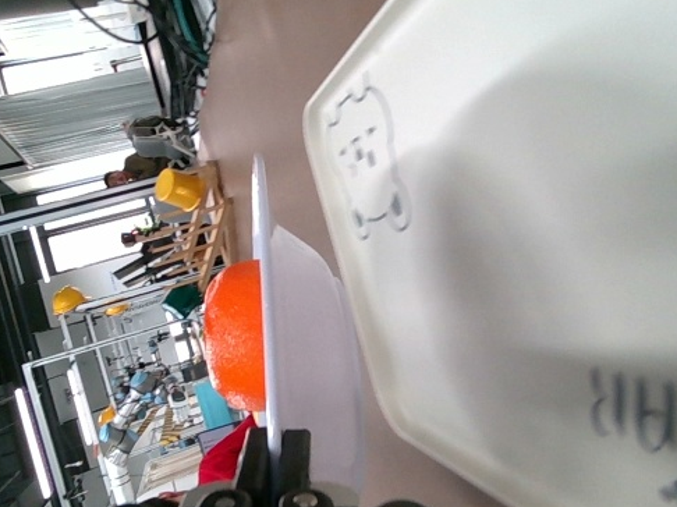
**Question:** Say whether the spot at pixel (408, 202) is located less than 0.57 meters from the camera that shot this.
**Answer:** Yes.

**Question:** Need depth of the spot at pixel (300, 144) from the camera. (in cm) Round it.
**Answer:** 51

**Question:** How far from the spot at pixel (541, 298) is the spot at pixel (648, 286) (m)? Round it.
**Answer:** 0.06

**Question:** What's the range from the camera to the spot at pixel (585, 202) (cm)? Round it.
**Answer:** 20

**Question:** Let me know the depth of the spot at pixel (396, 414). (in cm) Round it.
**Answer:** 42

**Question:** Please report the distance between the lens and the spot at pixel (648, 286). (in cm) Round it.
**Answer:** 18

